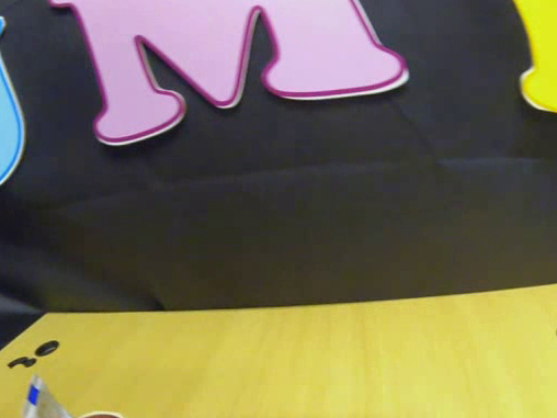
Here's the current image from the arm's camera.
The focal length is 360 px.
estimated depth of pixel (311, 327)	48.0 centimetres.
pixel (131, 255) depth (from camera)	50.1 centimetres.
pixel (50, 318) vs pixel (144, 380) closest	Pixel (144, 380).
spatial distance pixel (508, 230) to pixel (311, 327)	33.1 centimetres.
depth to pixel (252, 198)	43.7 centimetres.
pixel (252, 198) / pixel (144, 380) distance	31.4 centimetres.
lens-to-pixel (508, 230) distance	42.0 centimetres.
